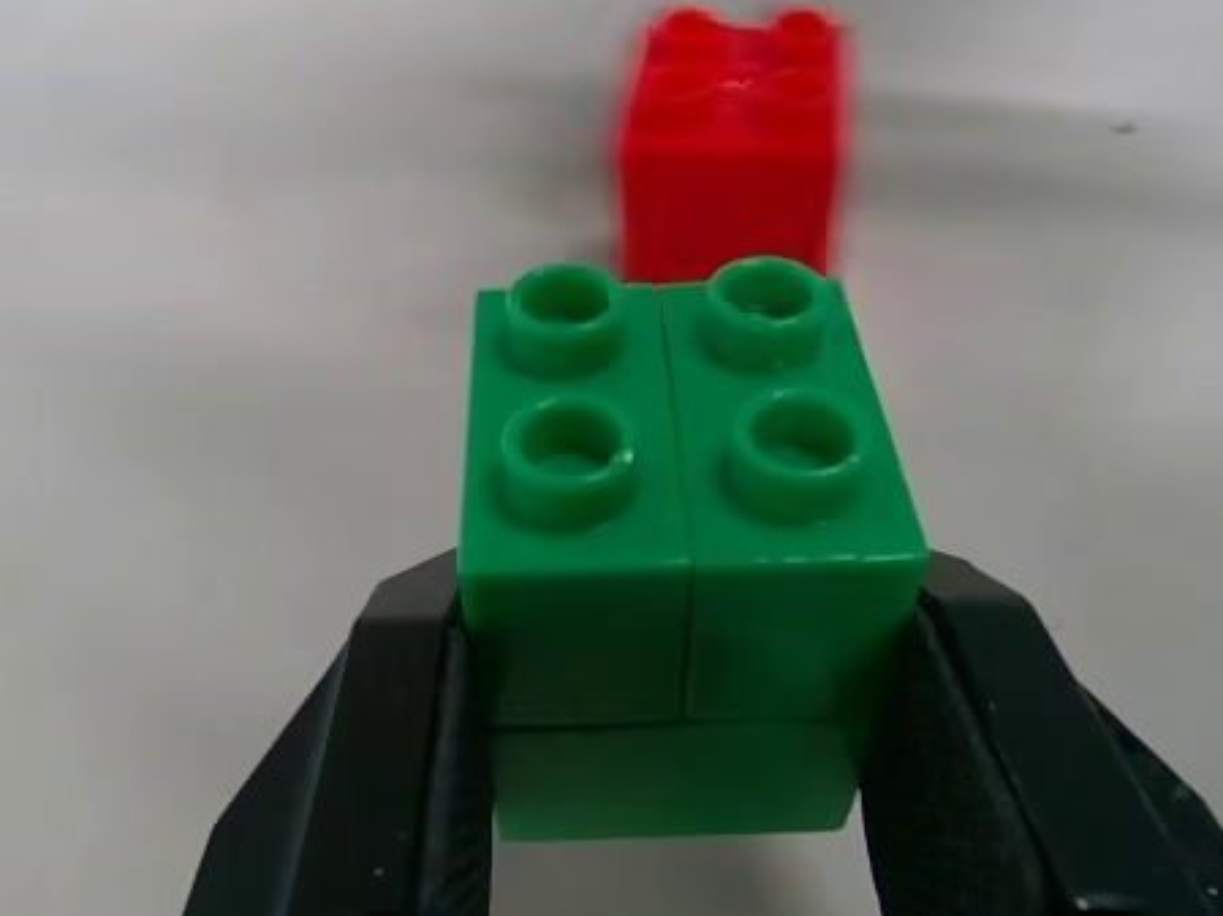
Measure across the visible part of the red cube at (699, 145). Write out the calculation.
Physical size ≈ 3.0 cm
Opposite edges: (612, 145), (849, 145)
Size in pixels = 849 - 612 = 237 px
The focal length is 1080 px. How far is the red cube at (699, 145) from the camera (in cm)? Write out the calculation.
Depth = focal length · physical size / size in pixels = 1080 · 3.0 / 237 = 13.7 cm
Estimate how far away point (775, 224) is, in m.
0.145
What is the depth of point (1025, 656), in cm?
7.2
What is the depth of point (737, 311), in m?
0.088
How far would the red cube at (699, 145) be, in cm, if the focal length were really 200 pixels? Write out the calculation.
Depth = focal length · physical size / size in pixels = 200 · 3.0 / 237 = 2.5 cm
